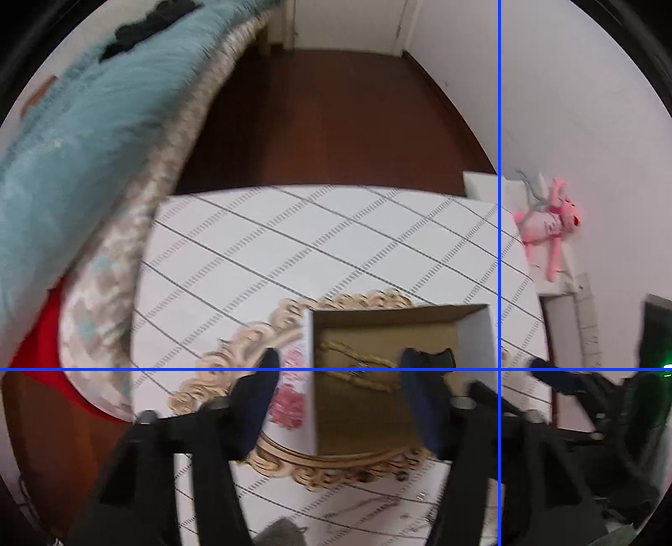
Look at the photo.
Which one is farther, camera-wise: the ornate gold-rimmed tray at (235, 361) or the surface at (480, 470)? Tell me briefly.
My answer is the ornate gold-rimmed tray at (235, 361).
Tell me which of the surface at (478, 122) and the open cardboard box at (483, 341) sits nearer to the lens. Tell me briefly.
The open cardboard box at (483, 341) is nearer.
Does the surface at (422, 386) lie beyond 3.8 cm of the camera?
Yep
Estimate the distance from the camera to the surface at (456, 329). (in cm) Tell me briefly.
27.9 cm.
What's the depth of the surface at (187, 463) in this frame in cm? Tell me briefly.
That's 20.0 cm.
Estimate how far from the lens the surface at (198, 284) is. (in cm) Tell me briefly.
The camera is 26.8 cm from the surface at (198, 284).
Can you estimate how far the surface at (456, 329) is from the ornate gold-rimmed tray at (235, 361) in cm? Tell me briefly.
Close to 25.0 cm.
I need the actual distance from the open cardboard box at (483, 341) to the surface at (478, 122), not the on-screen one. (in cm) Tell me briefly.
About 121.7 cm, straight-line.
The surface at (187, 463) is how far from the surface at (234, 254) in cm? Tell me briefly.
Around 25.5 cm.
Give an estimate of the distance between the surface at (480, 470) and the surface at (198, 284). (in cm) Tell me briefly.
My estimate is 30.3 cm.
